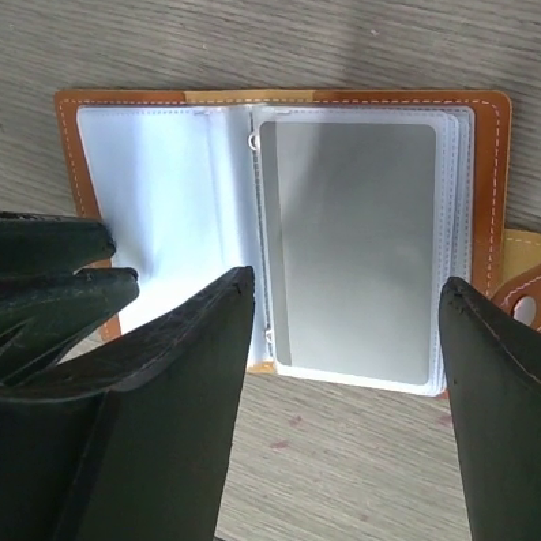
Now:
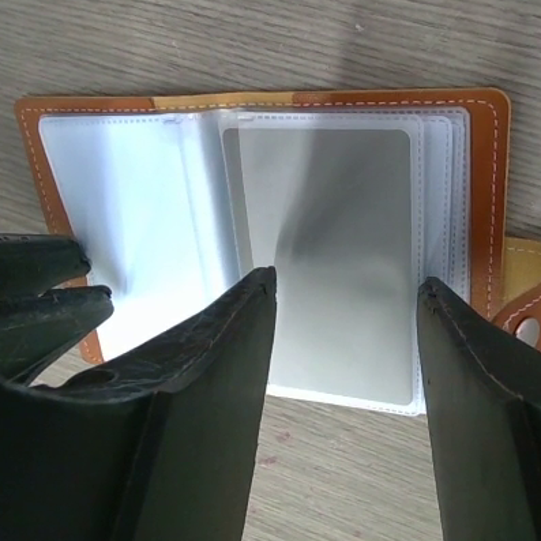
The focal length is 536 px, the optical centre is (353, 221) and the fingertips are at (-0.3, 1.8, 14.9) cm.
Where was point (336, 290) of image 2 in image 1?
[349, 275]
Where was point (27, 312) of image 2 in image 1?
[64, 287]
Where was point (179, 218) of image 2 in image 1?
[204, 207]
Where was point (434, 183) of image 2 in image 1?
[440, 176]
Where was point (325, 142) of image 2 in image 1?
[343, 135]
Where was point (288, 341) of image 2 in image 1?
[303, 324]
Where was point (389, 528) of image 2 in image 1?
[394, 511]
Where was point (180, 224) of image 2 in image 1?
[205, 212]
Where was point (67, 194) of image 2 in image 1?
[98, 180]
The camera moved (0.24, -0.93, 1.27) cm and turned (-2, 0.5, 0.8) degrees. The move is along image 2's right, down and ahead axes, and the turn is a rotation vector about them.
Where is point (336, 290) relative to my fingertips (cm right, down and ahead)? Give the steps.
In image 1: (349, 275)
Lens distortion: small
Corrected for the turn = (349, 275) rotated by (2, -0.5, -0.8) degrees = (345, 256)
Parallax in y = 256 - 290 = -34 px
Pixels from centre = 256 - 221 = 35 px
Depth = (focal length * move down - pixels from centre * move ahead) / parallax = (536 * (-0.93) - 35 * 1.27) / (-34) = (-498.48 - 44.45) / (-34) = -542.93 / (-34) = 16.0 cm
Right of the camera = (x - centre x) * depth / focal length = (336 - 353) * 16.0 / 536 = -0.5 cm
Down from the camera = (y - centre y) * depth / focal length = (290 - 221) * 16.0 / 536 = 2.1 cm
Offset = (right, down, depth) - fingertips = (-0.5, 2.1, 16.0) - (-0.3, 1.8, 14.9) = (-0.2, 0.3, 1.1) cm
Would closing now pinch that exact spot? yes
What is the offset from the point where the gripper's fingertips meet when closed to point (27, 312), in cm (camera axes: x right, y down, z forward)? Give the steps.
In image 1: (64, 287)
Lens distortion: small
Corrected for the turn = (64, 287) rotated by (2, -0.5, -0.8) degrees = (60, 272)
Parallax in y = 272 - 312 = -40 px
Pixels from centre = 272 - 221 = 51 px
Depth = (focal length * move down - pixels from centre * move ahead) / parallax = (536 * (-0.93) - 51 * 1.27) / (-40) = (-498.48 - 64.77) / (-40) = -563.25 / (-40) = 14.1 cm
Right of the camera = (x - centre x) * depth / focal length = (27 - 353) * 14.1 / 536 = -8.6 cm
Down from the camera = (y - centre y) * depth / focal length = (312 - 221) * 14.1 / 536 = 2.4 cm
Offset = (right, down, depth) - fingertips = (-8.6, 2.4, 14.1) - (-0.3, 1.8, 14.9) = (-8.3, 0.6, -0.8) cm
Would closing now pinch that exact spot? no
